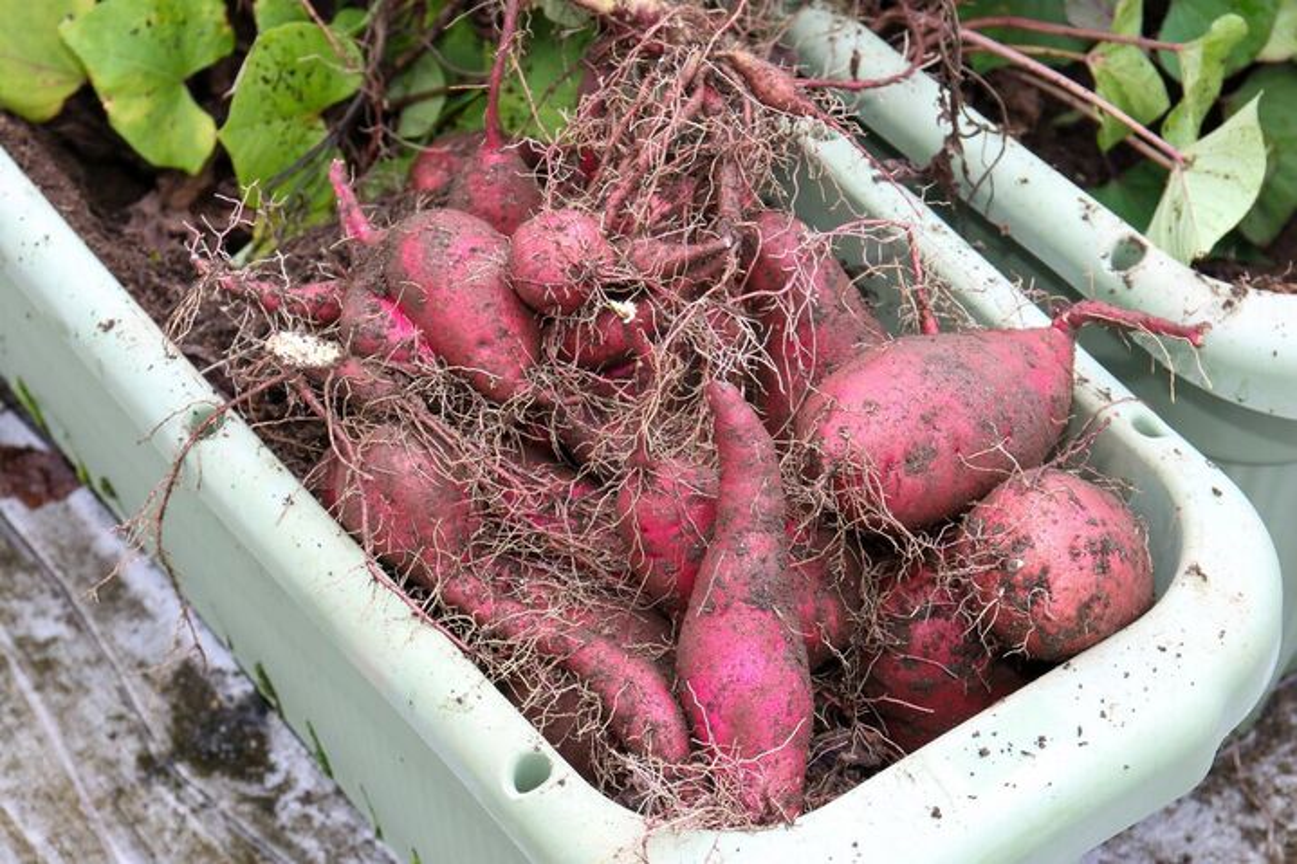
Of the vine stem at (1072, 91) and the sweet potato at (749, 628), nearest the camera position is the sweet potato.
Seen from the camera, the green leaf at (287, 103) lies at a depth of 118.9 cm.
The true width of the sweet potato at (749, 628) is 4.8 cm.
